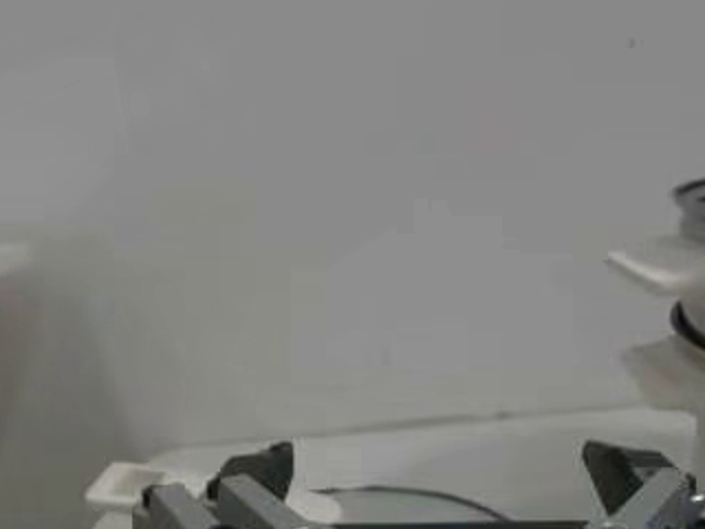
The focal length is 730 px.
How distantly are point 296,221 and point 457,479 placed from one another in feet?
0.865

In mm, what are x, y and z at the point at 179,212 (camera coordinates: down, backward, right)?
(-46, -666, -155)

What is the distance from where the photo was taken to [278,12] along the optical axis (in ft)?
2.055

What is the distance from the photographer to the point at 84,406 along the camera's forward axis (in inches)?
27.90

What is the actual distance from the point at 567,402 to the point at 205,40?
45.9 cm

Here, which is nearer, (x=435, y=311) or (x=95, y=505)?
(x=95, y=505)

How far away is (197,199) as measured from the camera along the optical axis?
66.2 cm

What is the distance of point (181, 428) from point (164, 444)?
2.5 cm

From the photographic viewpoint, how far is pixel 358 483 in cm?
57.8

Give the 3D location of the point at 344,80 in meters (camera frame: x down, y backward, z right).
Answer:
(-0.158, -0.631, -0.006)

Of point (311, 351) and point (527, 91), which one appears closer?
point (527, 91)

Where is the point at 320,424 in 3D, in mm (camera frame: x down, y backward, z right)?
(152, -692, -30)

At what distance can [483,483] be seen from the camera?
551 mm

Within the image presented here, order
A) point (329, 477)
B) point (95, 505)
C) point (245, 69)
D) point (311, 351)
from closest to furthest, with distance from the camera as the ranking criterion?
point (95, 505) → point (329, 477) → point (245, 69) → point (311, 351)

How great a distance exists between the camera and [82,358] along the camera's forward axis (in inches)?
27.54

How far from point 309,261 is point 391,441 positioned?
0.587ft

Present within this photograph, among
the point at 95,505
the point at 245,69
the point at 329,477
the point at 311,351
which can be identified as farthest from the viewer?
the point at 311,351

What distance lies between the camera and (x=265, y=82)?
0.638 m

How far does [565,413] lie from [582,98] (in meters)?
0.284

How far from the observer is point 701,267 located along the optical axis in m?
0.312

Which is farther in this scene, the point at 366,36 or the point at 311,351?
the point at 311,351

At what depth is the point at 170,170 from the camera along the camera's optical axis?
25.97 inches

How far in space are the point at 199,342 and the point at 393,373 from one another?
0.602 ft
